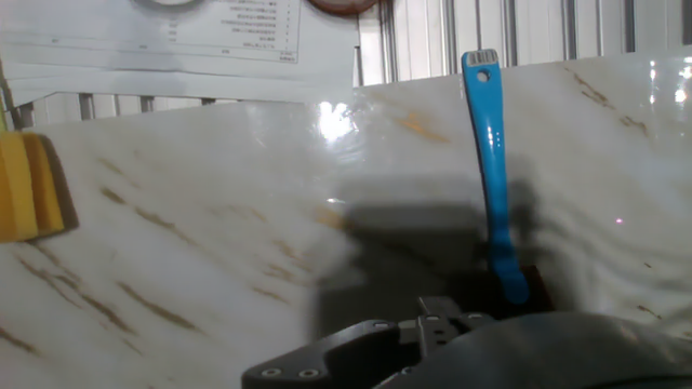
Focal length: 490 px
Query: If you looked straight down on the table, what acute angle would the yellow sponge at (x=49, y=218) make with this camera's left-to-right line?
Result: 79 degrees
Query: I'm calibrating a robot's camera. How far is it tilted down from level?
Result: 86 degrees
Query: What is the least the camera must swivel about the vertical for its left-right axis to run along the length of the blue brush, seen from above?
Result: 82 degrees
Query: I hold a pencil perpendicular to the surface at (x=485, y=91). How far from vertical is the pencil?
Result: 2 degrees
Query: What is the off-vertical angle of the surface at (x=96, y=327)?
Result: 90 degrees
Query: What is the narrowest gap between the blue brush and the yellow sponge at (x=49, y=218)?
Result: 0.298 metres
